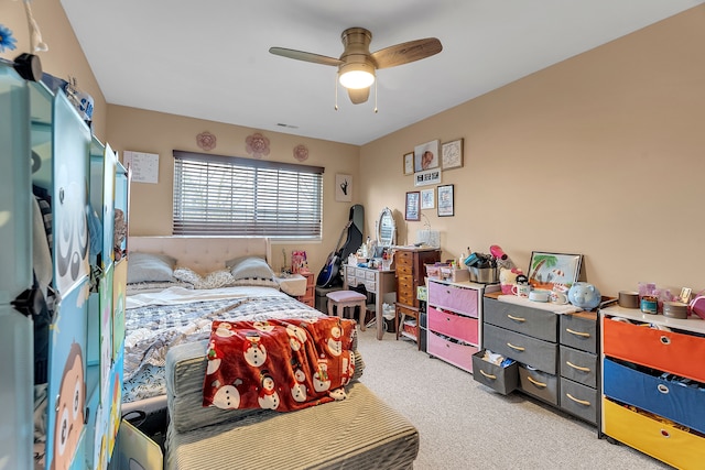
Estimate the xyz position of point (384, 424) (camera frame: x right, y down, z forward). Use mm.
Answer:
(144, 841, 1473)

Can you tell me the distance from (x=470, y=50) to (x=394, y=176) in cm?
211

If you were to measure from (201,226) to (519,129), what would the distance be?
377cm

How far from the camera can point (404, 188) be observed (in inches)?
169

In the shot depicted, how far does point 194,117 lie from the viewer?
161 inches

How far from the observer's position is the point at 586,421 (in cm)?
218

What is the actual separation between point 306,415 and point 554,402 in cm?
184

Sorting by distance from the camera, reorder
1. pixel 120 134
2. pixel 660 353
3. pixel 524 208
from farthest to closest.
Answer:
pixel 120 134 > pixel 524 208 > pixel 660 353

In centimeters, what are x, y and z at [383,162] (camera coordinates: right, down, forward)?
(45, -103, 470)

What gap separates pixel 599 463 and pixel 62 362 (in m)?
2.51

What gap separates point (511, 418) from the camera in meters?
2.29

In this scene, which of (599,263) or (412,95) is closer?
(599,263)

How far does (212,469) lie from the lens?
1.18 metres

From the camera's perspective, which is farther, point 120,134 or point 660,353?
point 120,134

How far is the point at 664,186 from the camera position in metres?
2.15

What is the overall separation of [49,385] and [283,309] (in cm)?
220

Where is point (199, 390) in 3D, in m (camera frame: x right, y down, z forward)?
(-0.65, 0.67, 1.42)

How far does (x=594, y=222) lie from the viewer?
97.8 inches

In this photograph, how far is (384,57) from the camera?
2145 mm

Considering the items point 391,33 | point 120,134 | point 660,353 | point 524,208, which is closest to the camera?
point 660,353

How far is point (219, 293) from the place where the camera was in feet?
10.6

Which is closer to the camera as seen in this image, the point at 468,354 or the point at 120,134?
the point at 468,354

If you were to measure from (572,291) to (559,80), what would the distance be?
1679 mm
